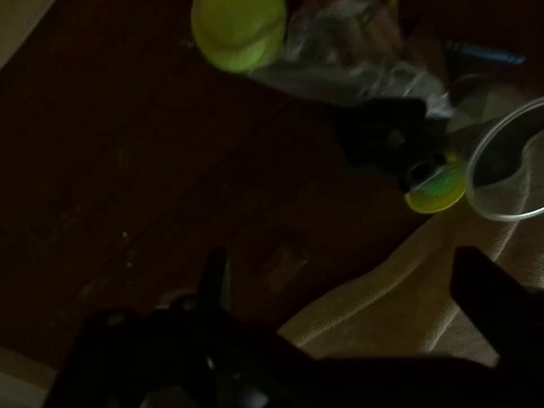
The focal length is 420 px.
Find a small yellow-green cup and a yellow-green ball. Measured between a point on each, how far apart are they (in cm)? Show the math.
Small yellow-green cup: pixel (435, 196), depth: about 38.2 cm
Yellow-green ball: pixel (239, 34), depth: about 26.1 cm
Offset in the image plane: about 19.8 cm
Depth offset = 38.2 - 26.1 = 12.1 cm
Total distance = sqrt(offset in the image plane^2 + depth offset^2) = sqrt(19.8^2 + 12.1^2) = 23.2 cm
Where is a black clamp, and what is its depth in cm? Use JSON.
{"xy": [382, 132], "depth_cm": 29.5}
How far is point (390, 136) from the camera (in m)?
0.297
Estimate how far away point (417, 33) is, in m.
0.328
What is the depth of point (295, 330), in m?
0.498
